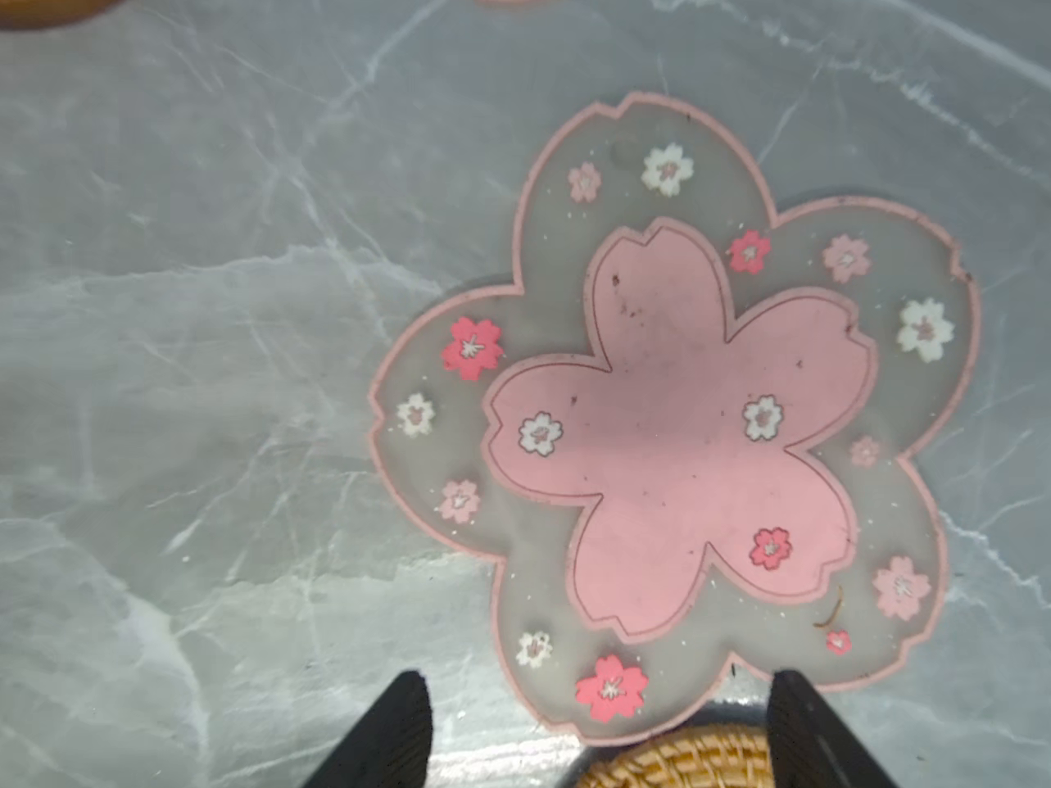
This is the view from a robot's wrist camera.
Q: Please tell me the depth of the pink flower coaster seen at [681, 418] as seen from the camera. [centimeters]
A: The pink flower coaster seen at [681, 418] sits about 14.4cm away.
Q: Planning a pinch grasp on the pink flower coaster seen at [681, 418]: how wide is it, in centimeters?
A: 15.4cm, roughly.
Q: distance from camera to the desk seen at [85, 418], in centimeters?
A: 14.3cm, roughly.
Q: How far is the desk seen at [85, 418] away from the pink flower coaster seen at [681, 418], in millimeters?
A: ~155mm
